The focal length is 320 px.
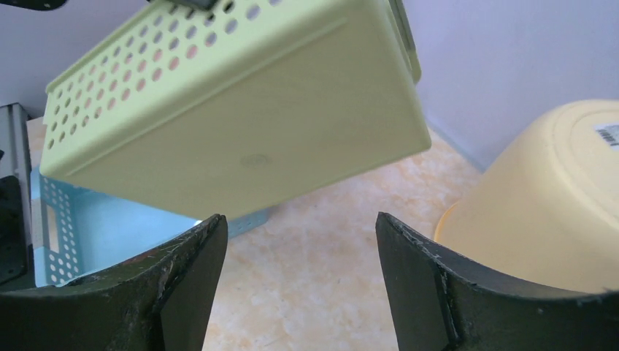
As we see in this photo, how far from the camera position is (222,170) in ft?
0.840

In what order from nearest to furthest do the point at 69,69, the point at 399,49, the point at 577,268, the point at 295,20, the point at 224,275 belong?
1. the point at 295,20
2. the point at 399,49
3. the point at 69,69
4. the point at 577,268
5. the point at 224,275

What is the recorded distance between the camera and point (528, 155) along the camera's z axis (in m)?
0.302

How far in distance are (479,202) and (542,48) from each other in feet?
0.856

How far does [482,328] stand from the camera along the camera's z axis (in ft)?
0.201

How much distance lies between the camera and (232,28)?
176mm

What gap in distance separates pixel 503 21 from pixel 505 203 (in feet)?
1.047

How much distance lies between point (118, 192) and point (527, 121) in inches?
22.66

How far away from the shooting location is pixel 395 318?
0.389 feet

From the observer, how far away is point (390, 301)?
126 mm

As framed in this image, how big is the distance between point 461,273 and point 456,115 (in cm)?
61.1

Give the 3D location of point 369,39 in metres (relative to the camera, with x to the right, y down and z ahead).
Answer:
(0.031, -0.072, 0.163)

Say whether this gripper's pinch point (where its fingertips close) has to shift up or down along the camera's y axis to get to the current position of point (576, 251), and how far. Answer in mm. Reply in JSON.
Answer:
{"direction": "down", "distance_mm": 42}

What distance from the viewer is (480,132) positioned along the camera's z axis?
0.586 meters

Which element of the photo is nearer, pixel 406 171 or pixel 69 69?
pixel 69 69

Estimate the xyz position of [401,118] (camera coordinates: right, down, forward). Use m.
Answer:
(0.067, -0.043, 0.230)

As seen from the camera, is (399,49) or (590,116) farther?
(590,116)

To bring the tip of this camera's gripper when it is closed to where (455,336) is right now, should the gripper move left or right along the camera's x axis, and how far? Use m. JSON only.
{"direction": "right", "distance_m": 0.038}

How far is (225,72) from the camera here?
17.0 centimetres

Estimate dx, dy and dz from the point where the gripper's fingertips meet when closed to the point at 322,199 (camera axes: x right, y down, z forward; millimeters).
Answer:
(25, 16, 389)

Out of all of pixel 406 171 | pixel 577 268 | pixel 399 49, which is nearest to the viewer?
pixel 399 49

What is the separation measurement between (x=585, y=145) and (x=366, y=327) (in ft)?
1.056

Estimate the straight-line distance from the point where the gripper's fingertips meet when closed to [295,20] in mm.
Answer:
97

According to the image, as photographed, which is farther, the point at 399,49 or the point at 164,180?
the point at 164,180

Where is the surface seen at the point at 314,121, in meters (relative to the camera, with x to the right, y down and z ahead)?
(0.004, -0.038, 0.218)

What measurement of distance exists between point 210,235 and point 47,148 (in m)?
0.204

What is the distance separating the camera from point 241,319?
42.1 cm
